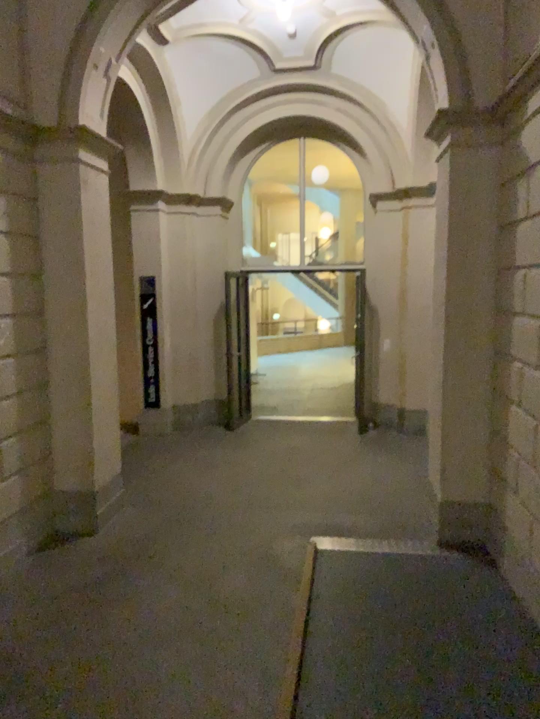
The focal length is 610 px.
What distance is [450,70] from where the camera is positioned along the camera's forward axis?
13.9 feet

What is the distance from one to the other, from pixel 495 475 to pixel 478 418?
42 centimetres

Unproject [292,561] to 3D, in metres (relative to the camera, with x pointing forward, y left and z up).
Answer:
(4.25, -0.15, -1.44)

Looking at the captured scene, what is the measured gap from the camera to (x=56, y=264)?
14.8 ft

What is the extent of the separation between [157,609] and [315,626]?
102 centimetres

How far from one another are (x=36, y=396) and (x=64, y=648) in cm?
189

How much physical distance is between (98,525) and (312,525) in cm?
171

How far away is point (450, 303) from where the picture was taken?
4312 mm

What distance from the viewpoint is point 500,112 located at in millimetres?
3840

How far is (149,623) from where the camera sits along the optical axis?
3.48 m

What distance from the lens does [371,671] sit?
9.06 feet

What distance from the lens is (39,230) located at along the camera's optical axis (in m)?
4.39

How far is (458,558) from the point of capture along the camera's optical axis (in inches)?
165

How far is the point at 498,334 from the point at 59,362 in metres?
3.18

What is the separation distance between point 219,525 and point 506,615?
7.62 ft

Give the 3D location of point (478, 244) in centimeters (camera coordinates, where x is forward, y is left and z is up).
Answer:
(416, -142, 78)

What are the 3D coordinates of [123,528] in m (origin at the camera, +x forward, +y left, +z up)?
(4.80, 1.17, -1.36)

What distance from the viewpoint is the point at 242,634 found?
132 inches
